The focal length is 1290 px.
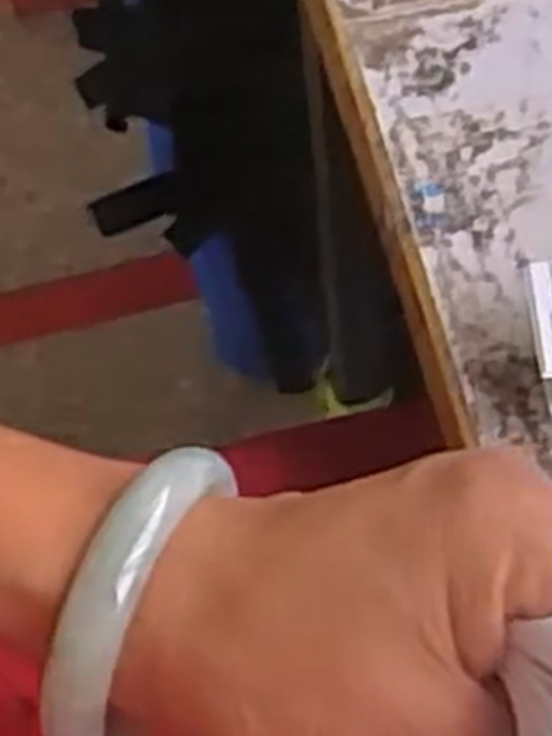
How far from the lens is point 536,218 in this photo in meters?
0.36

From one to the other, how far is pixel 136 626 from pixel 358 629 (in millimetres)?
42

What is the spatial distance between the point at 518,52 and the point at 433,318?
0.09m

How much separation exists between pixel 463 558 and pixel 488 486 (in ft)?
0.05

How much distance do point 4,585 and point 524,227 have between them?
183 millimetres

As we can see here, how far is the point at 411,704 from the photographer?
22.6 cm

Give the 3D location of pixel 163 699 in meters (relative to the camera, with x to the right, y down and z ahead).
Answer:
(-0.021, 0.062, 0.241)

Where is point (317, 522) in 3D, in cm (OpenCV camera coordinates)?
(0.8, 2.9, 24.0)

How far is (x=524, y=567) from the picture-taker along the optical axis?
22.4 cm

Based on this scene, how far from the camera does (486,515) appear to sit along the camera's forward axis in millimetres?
226

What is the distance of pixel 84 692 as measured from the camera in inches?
9.55

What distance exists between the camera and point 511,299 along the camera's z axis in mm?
351

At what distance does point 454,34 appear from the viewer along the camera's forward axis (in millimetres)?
385

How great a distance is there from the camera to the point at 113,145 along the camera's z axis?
1217 millimetres

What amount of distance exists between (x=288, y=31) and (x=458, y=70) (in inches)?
21.03

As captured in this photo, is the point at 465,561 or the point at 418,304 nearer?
the point at 465,561

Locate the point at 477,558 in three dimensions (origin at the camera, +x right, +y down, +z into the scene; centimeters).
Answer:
(3.6, 3.4, 22.4)

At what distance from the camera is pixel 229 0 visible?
2.948ft

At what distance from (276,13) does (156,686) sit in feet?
2.35
